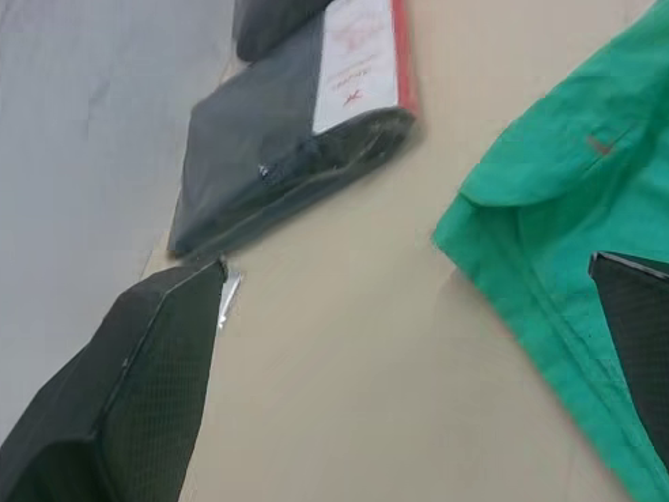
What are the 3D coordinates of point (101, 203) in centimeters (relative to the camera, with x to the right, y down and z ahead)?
(-20.3, -4.2, 46.9)

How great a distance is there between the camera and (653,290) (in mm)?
81

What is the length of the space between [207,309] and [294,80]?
367 mm

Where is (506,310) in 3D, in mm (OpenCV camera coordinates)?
(78, 27, 241)

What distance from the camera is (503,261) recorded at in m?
0.25

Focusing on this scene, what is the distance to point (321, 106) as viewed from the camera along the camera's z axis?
371 millimetres

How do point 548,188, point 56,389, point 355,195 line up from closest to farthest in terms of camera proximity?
1. point 56,389
2. point 548,188
3. point 355,195

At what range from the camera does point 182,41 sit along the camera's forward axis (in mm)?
513

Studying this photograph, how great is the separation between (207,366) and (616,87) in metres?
0.22

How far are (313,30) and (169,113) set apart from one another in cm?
15.7

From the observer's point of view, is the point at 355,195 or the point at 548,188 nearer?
the point at 548,188

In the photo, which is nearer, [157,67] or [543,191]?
[543,191]

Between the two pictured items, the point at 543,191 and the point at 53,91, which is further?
the point at 53,91

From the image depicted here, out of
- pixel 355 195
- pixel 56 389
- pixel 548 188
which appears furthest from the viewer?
pixel 355 195

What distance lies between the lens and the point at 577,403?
0.673ft

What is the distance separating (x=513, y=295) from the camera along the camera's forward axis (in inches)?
9.55

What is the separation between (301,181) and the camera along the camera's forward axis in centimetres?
37.6

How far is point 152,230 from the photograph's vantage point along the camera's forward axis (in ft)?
1.61

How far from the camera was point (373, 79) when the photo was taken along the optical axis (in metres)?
0.34

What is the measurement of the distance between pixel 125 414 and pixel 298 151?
30.9cm

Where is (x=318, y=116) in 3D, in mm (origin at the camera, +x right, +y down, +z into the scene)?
(-11, -93, 365)

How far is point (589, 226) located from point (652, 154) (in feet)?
0.14

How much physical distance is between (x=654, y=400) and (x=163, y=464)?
7.3cm
